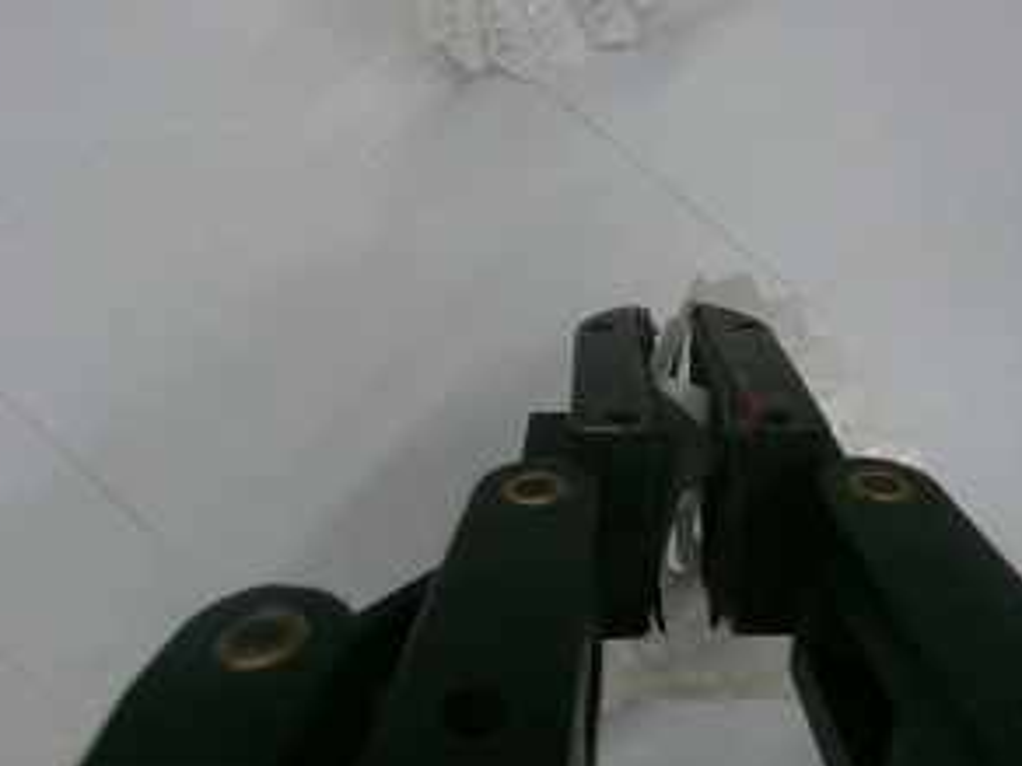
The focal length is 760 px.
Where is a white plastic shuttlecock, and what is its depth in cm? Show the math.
Position in the image: (526, 36)
Endpoints: (432, 40), (631, 40)
Size in pixels = 631 - 432 = 199 px
Actual size ≈ 4.4 cm
Distance from the camera = focal length · actual size / size in pixels = 760 · 4.4 / 199 = 16.8 cm
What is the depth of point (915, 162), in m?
0.17
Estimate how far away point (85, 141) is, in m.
0.15
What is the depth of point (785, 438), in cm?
8.7
